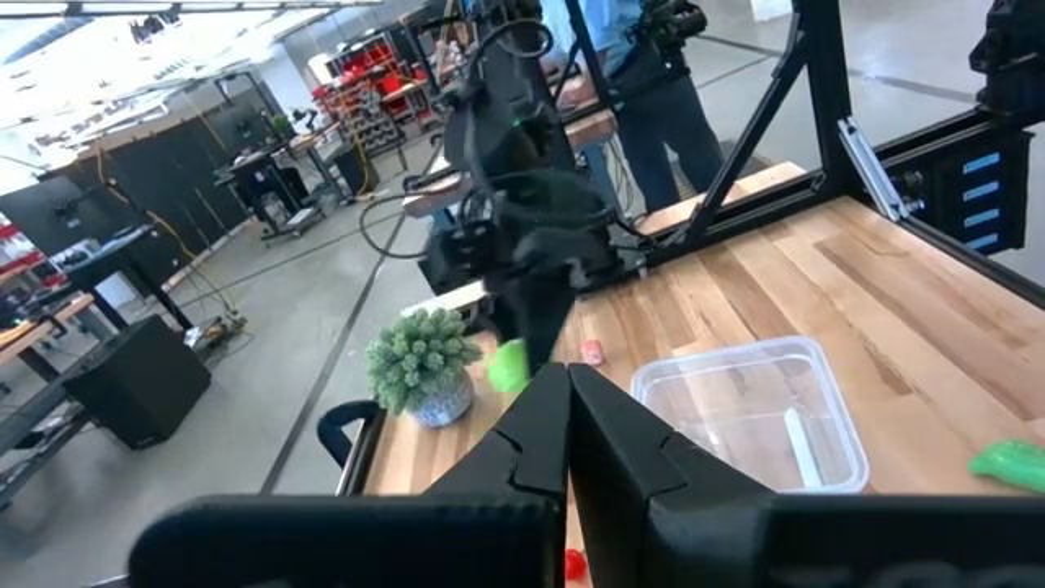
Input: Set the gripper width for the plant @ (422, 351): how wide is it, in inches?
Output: 5.1 inches
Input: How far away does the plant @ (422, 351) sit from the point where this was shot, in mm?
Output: 616 millimeters
